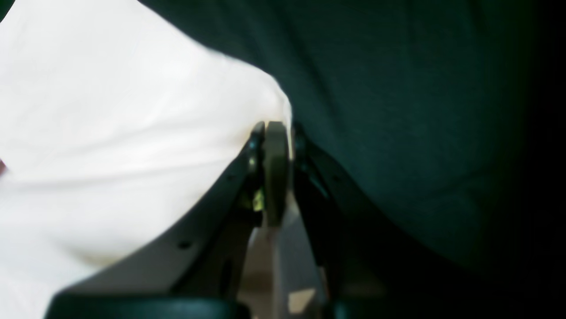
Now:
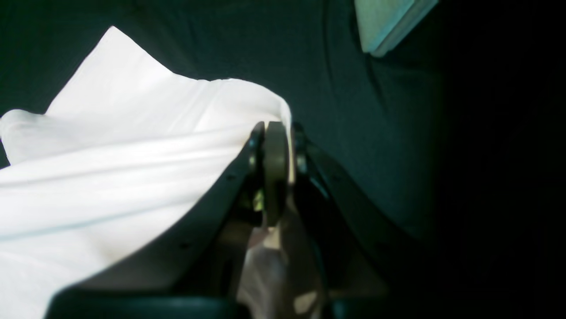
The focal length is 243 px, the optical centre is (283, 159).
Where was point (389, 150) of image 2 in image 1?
[473, 72]
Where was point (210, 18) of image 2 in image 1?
out of view
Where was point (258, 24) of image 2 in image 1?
out of view
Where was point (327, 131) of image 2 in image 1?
[389, 43]
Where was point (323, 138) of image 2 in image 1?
[383, 53]
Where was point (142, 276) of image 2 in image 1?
on the gripper
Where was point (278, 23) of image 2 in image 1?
out of view
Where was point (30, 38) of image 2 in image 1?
out of view
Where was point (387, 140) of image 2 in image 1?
[471, 59]
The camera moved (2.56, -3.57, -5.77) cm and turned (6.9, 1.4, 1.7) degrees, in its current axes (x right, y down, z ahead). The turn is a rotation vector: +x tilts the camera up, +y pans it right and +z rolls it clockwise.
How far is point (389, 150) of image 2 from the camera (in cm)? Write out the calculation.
Match in image 1: (473, 72)
Lens distortion: small
Without the rotation = (473, 72) rotated by (-6.9, -1.4, -1.7) degrees = (455, 100)
Disparity in x = 455 − 389 = 66 px
Pixels from centre = 455 − 283 = 172 px
Depth = (focal length × move right − pixels from centre × move ahead) / disparity = (243 × 2.56 − 172 × (-5.77)) / 66 = (622.08 − (-992.44)) / 66 = 1614.52 / 66 = 24.5 cm
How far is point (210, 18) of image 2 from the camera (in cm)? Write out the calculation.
Match in image 1: out of view, so can't triangulate
Estimated depth ≈ 24.8 cm
